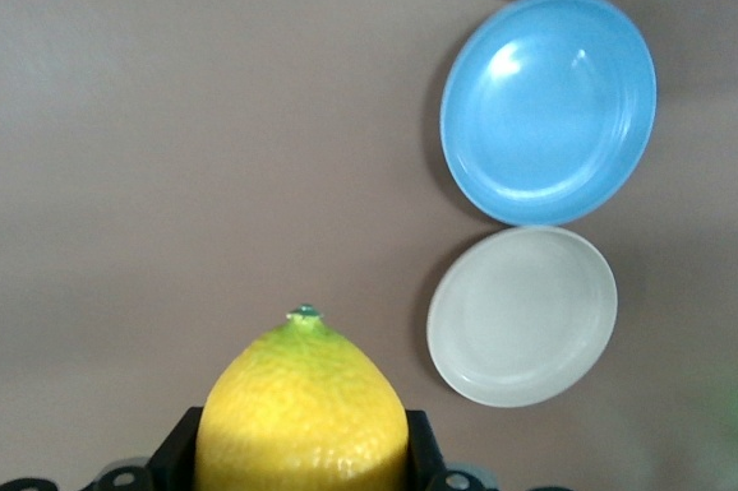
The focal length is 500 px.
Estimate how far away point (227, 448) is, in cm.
11.4
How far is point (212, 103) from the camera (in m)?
0.42
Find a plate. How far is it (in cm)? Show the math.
Position in the image: (521, 316)
Edges: (428, 316), (616, 316)
Apparent size = 616 − 428 = 188 px
True size ≈ 19.4 cm
Depth = focal length × true size / apparent size = 500 × 19.4 / 188 = 51.6 cm
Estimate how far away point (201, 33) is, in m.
0.40
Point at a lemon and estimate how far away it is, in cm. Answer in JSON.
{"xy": [300, 467], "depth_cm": 10.7}
